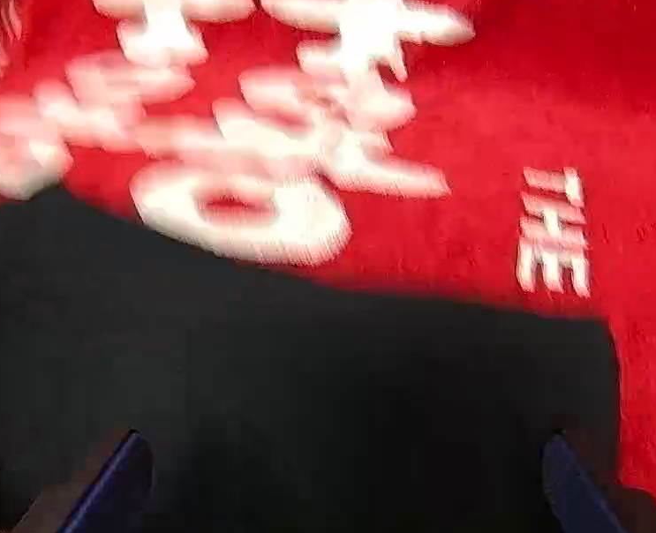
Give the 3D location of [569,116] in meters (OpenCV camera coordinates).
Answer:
(0.170, -0.108, 0.351)

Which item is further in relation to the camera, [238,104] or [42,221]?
[238,104]

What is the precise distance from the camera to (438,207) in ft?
0.893

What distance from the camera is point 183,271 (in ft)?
0.730

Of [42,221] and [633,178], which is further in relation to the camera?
[633,178]

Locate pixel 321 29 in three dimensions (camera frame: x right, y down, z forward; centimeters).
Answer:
(-0.6, -19.1, 41.1)

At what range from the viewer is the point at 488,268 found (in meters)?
0.240

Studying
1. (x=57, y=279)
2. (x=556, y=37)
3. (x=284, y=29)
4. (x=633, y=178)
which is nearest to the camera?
(x=57, y=279)

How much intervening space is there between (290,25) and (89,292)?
0.980 ft

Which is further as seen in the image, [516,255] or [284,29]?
[284,29]

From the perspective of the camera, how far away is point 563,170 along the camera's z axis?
30.0cm

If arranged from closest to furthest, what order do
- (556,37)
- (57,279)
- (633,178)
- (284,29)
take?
(57,279)
(633,178)
(556,37)
(284,29)

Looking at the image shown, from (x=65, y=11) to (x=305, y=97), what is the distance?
32.0 centimetres

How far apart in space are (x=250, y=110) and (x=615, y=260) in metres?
0.247

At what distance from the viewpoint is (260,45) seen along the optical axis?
43.0 centimetres

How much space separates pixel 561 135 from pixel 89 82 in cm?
38.6

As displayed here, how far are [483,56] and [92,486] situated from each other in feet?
1.266

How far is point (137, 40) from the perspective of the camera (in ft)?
1.528

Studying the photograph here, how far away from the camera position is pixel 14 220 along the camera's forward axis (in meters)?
0.248

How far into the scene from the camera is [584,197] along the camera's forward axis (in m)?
0.280

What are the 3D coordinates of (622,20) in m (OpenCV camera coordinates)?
(0.219, -0.187, 0.337)

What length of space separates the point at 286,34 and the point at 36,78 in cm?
26.1

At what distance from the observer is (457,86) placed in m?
0.380
